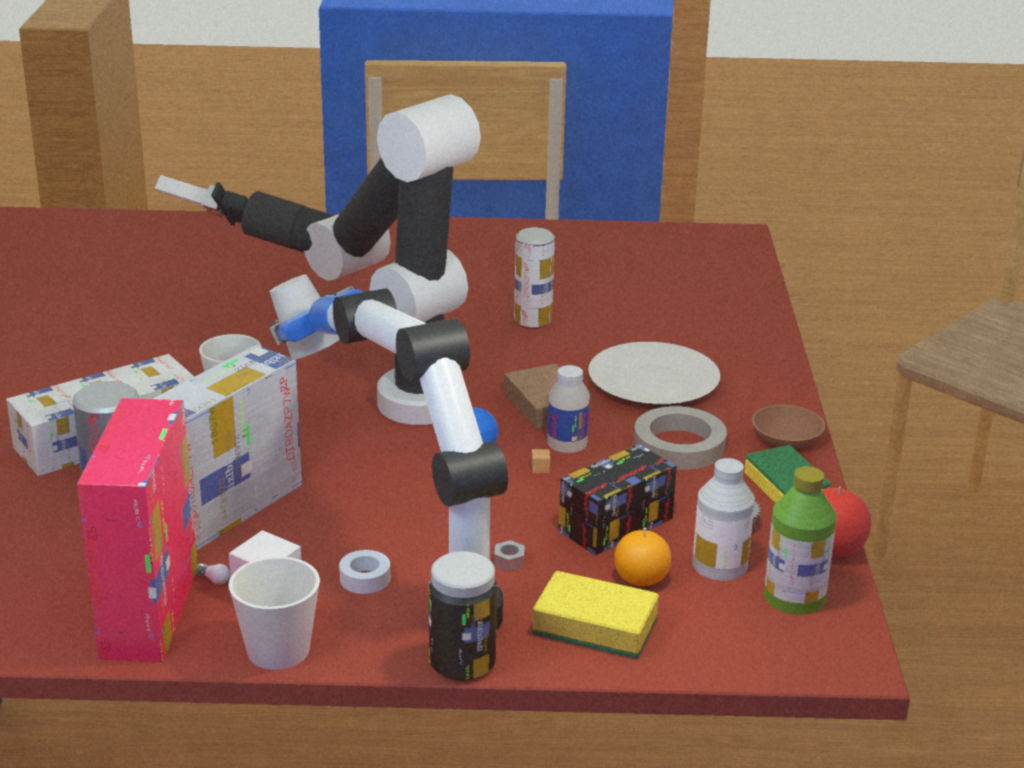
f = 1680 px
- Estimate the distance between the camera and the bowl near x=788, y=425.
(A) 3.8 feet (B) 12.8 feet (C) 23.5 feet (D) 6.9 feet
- (D)
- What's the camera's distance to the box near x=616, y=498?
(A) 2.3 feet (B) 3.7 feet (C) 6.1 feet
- (C)
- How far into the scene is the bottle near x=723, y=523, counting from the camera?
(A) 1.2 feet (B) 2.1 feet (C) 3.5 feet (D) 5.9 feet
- (D)
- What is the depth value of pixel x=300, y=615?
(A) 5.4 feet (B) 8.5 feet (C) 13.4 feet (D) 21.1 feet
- (A)
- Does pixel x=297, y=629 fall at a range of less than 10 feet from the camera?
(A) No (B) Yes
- (B)
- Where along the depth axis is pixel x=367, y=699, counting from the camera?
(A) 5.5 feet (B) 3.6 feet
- (A)
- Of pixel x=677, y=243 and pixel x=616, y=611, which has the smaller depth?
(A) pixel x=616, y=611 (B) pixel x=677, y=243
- (A)
